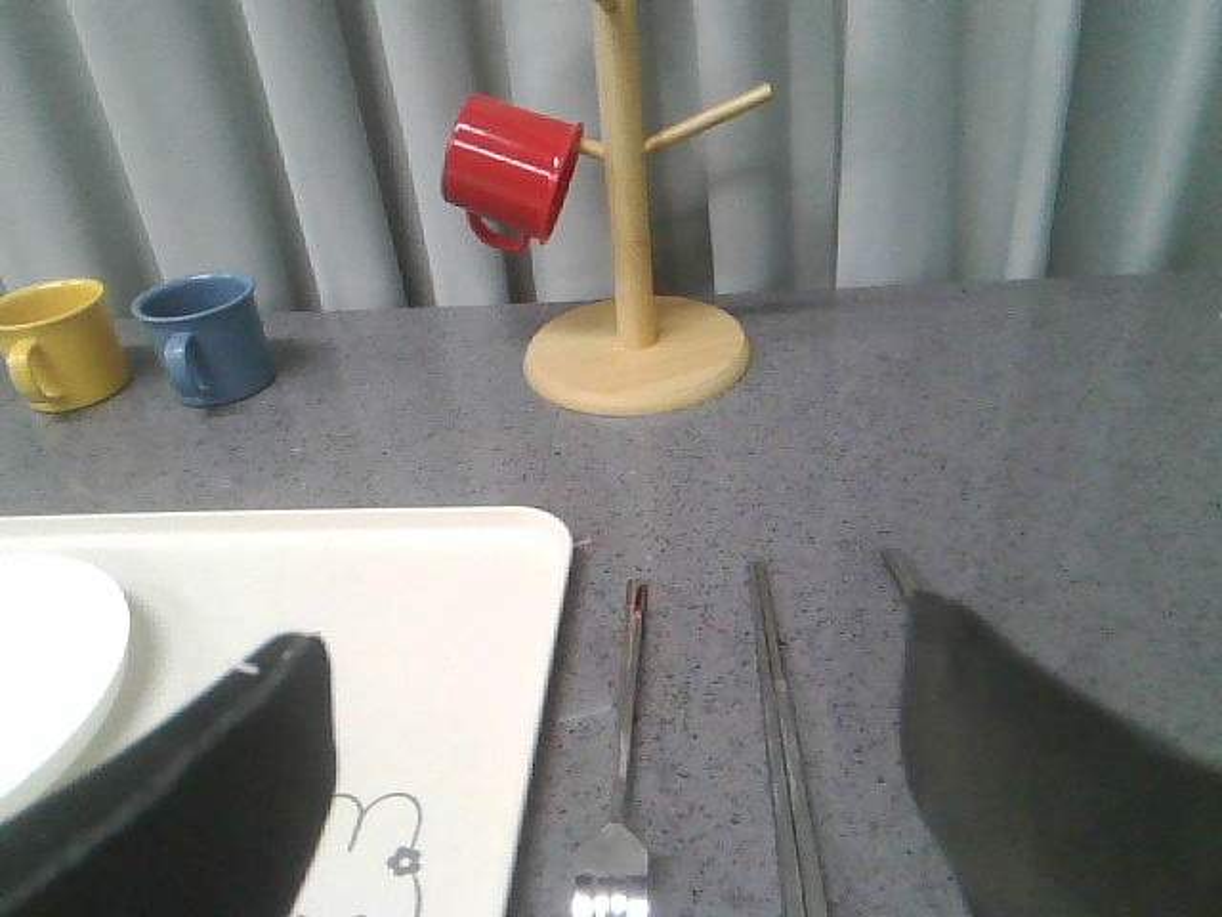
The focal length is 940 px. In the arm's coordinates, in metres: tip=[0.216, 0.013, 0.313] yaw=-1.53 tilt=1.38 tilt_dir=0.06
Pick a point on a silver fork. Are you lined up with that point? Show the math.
Silver fork: pixel (627, 746)
Spot straight below the gripper: below the image
Offset right in the image ≈ -0.022 m
Offset up in the image ≈ 0.163 m
Image right, in the arm's axes = (cos(yaw), sin(yaw)) = (cos(-1.53), sin(-1.53)) = (0.041, -0.999)
Image up, in the arm's axes = (-sin(yaw), cos(yaw)) = (0.999, 0.041)
Move = offset right × image right + offset up × image up = -0.022 × (0.041, -0.999) + 0.163 × (0.999, 0.041) = (0.162, 0.029) m
Goal = tip + move = (0.216, 0.013) + (0.162, 0.029) = (0.378, 0.042) m
Distance to move = √(0.162² + 0.029²) = 0.165 m
Lined up (within 0.02 m)? 0.165 ≥ 0.02, so no
